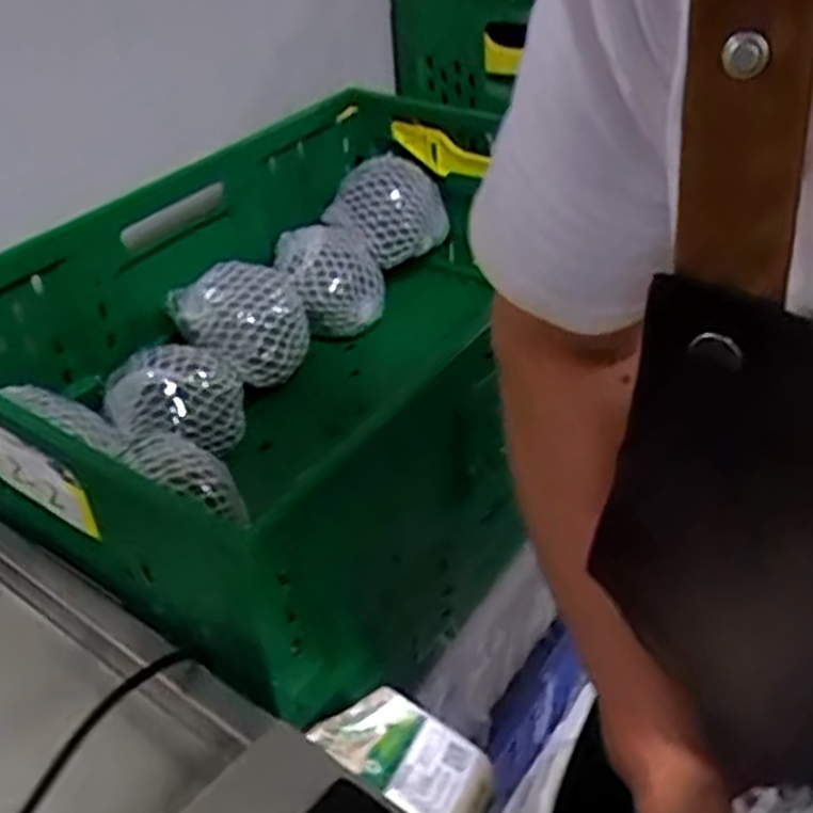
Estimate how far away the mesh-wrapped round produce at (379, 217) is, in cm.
93.6
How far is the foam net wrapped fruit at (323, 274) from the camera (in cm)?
92.1
